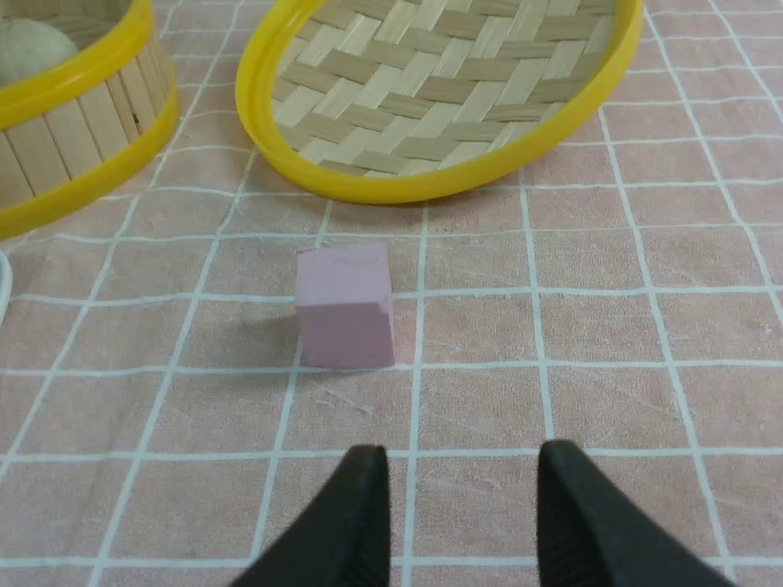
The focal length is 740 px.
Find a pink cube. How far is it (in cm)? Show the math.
Pixel: (346, 306)
Endpoints: (341, 246), (347, 368)
Size in the image = √((347 - 341)² + (368 - 246)²) = 122 px
Real size ≈ 4.7 cm
Depth = focal length · real size / size in the image = 740 · 4.7 / 122 = 28.5 cm
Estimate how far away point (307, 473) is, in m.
0.251
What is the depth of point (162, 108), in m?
0.410
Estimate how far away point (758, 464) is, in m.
0.245
